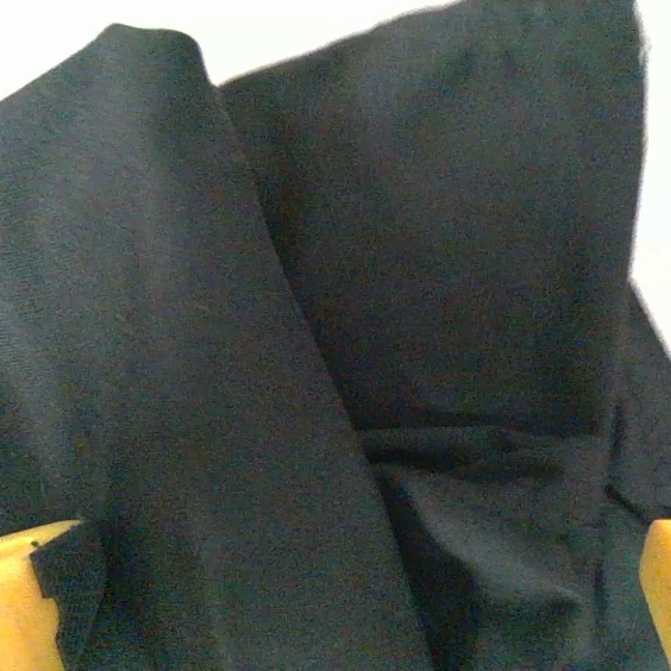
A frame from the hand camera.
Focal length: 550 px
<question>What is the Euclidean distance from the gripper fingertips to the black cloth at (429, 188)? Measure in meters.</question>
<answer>roughly 0.075 m</answer>
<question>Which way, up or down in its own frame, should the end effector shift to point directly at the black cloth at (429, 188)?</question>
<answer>up</answer>
